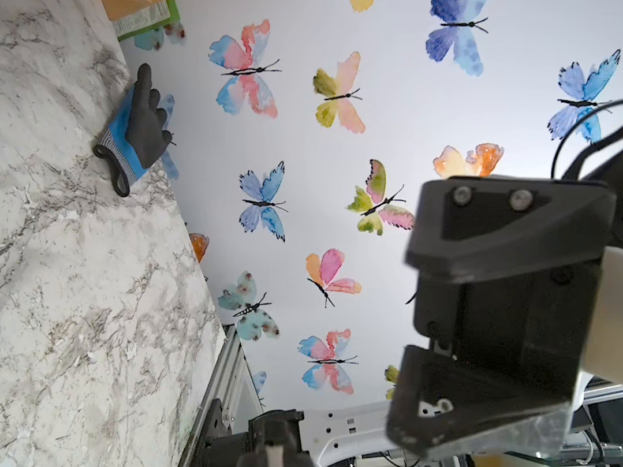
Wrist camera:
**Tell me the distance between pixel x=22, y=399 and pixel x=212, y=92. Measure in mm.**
556 mm

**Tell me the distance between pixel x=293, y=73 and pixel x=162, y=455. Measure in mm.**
588 mm

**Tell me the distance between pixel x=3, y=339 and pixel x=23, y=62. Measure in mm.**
265 mm

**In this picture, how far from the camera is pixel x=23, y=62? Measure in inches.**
14.6 in

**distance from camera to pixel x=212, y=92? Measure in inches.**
27.4 in

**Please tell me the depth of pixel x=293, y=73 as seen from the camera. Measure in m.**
0.692 m

